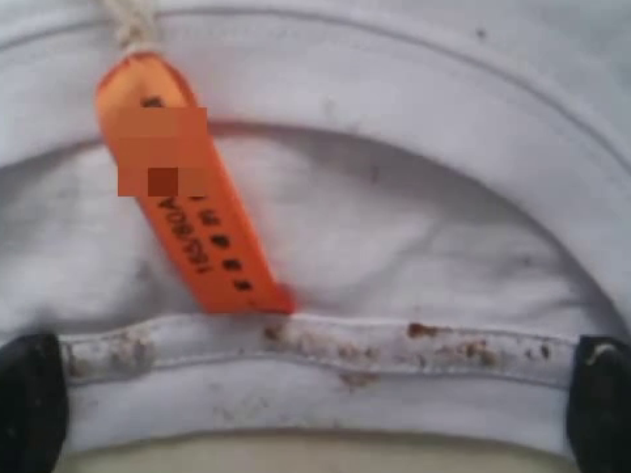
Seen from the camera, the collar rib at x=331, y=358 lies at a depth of 0.112 m.
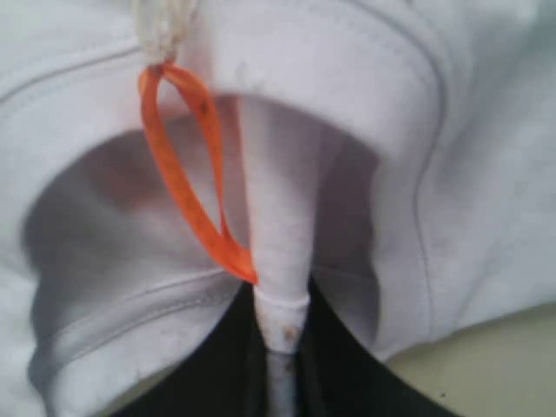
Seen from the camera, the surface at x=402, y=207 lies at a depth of 0.125 m.
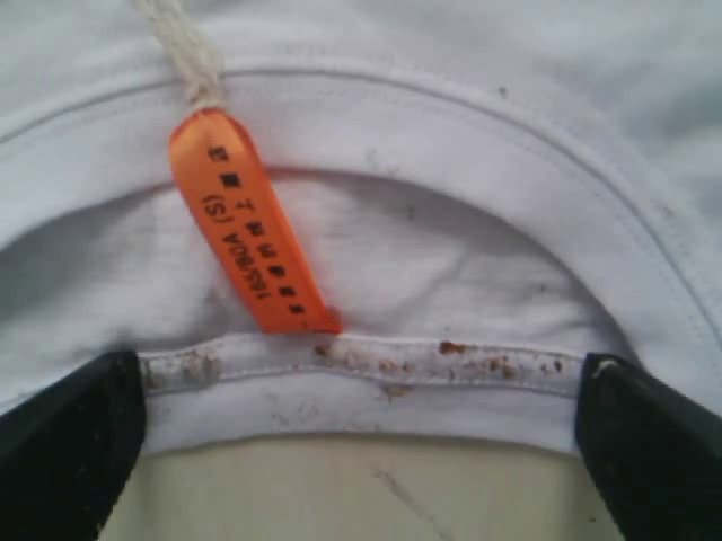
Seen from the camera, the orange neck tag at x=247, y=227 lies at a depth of 0.092 m.
